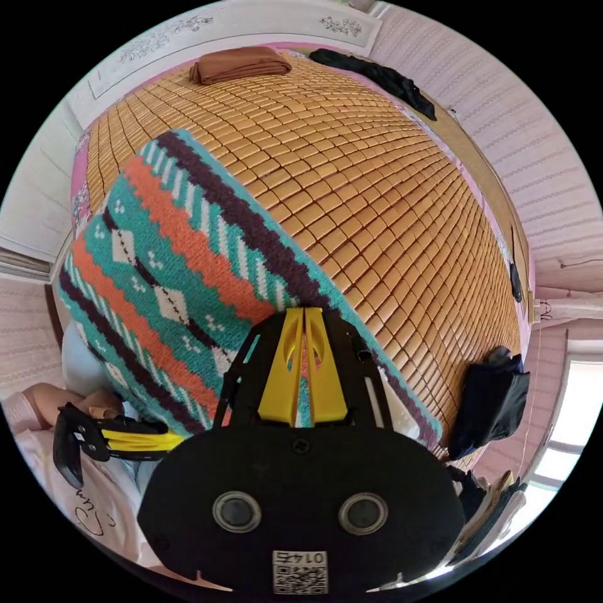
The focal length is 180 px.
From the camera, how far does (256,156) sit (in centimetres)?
19.5

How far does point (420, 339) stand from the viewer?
0.237 meters

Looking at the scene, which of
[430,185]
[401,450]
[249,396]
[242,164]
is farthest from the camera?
[430,185]

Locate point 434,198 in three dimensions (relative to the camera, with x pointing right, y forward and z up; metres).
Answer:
(0.281, 0.267, 0.233)

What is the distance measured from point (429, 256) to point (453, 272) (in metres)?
0.077

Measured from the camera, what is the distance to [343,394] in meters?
0.065

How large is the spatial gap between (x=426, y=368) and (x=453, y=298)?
0.146m

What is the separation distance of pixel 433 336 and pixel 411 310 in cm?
7.0

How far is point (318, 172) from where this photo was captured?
215mm

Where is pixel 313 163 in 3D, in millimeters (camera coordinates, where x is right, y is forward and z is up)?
(16, 213, 217)

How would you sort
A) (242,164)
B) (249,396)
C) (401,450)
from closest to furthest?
1. (401,450)
2. (249,396)
3. (242,164)

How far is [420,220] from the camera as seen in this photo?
253mm

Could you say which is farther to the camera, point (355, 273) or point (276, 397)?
point (355, 273)

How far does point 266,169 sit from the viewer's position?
19.8 centimetres

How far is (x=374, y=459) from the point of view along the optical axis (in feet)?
0.126

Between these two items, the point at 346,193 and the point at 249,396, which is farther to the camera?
the point at 346,193

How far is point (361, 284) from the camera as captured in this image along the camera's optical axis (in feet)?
0.721

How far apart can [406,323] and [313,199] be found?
8.62 inches

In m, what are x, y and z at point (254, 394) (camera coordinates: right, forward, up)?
(-0.019, 0.065, -0.035)

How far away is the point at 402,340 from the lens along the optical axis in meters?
0.230

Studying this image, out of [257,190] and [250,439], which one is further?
[257,190]

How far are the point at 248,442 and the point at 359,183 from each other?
0.320 metres

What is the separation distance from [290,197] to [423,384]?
34.8 centimetres
